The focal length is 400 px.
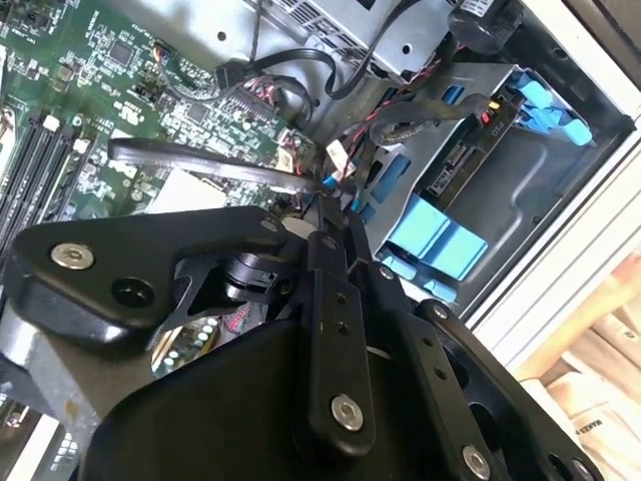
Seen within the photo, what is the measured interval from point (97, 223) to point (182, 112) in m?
0.229

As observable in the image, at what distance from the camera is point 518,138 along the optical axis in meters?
0.256

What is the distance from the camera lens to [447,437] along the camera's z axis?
0.213 feet

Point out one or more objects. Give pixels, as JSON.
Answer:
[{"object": "flat black wire", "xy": [199, 159]}]

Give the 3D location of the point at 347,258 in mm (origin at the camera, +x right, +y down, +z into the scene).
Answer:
(9, 6, 131)

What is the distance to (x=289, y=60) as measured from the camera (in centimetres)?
28.7

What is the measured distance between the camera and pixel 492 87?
18.1 cm

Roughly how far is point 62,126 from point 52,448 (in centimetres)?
23.2

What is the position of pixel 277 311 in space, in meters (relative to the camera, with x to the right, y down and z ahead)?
(-0.012, 0.021, 0.114)

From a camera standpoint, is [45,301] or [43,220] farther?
[43,220]

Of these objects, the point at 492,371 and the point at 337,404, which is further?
the point at 492,371

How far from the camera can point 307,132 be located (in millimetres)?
312

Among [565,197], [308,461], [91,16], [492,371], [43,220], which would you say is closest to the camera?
[308,461]

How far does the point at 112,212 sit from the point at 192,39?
141 millimetres

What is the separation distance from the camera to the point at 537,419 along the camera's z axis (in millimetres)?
86

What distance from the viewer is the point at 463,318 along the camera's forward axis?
224 millimetres

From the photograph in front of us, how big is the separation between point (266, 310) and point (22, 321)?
62 mm

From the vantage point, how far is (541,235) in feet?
0.675
